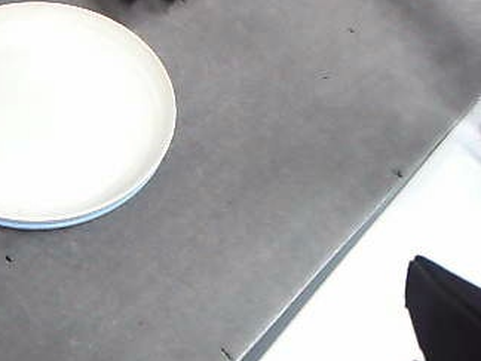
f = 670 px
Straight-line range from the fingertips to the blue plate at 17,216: 35.7 cm.
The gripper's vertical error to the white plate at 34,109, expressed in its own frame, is 10.5 cm down.
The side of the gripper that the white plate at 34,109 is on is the left.
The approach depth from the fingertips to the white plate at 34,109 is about 38.1 cm.
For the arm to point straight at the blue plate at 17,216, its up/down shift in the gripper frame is 15.6 cm down.
